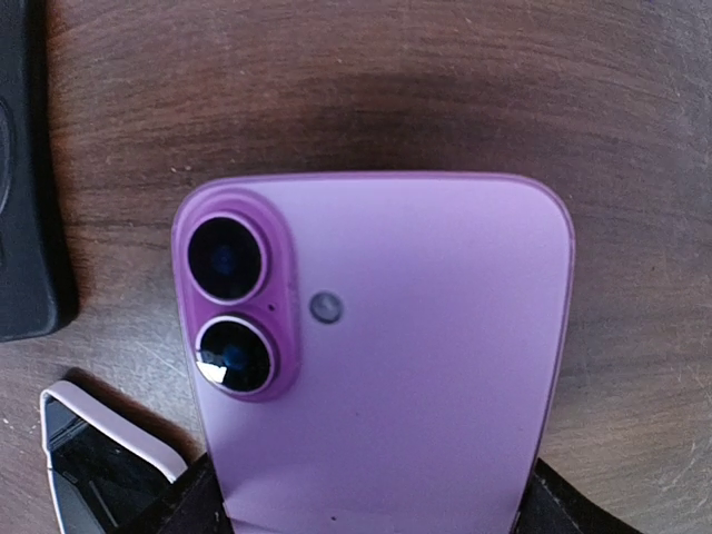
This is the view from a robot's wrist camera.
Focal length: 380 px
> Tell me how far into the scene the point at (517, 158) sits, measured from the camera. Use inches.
It's 3.9 in away.
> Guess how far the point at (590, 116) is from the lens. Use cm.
I'd estimate 9.4 cm.
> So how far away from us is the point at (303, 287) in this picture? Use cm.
Somewhere near 6.2 cm.
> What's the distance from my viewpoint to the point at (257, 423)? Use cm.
Estimated at 6.9 cm.
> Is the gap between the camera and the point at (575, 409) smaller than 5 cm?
no
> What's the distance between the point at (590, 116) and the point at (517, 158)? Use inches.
roughly 1.2 in
